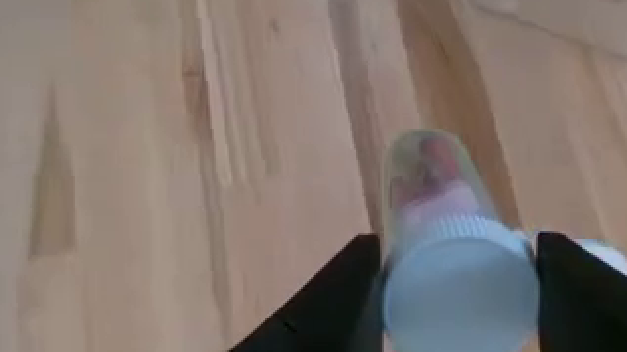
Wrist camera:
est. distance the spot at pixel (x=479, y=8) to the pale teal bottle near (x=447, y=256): 34.0 centimeters.
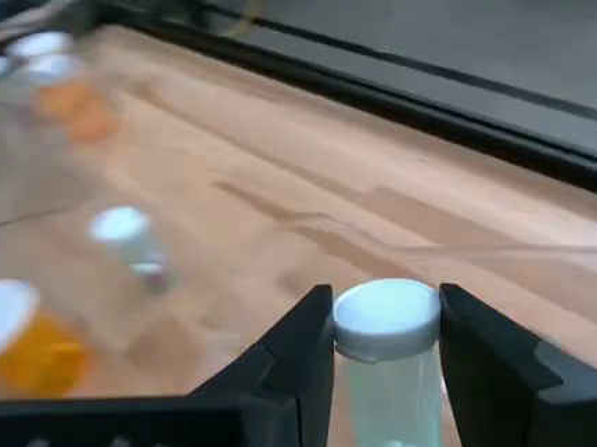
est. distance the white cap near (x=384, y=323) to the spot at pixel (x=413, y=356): 0.9 centimeters.
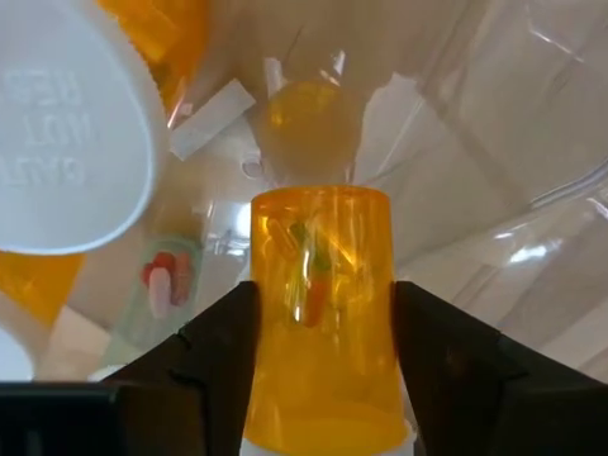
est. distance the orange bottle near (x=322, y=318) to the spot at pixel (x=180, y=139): 7.4 centimeters.
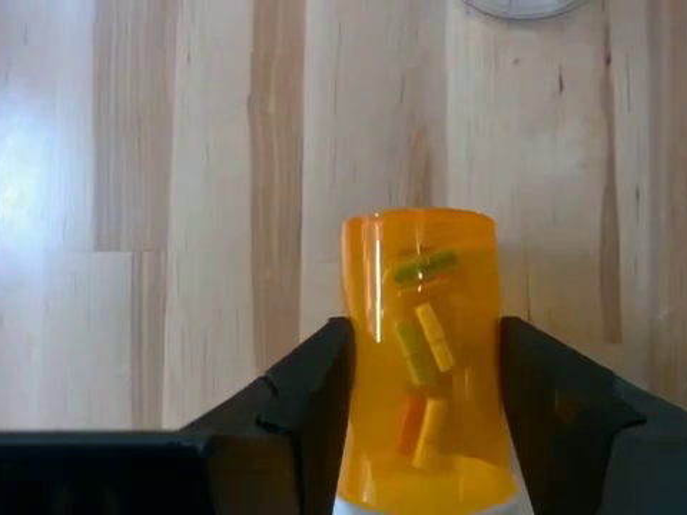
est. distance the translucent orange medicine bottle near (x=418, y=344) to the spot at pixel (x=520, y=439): 2.7 centimeters.
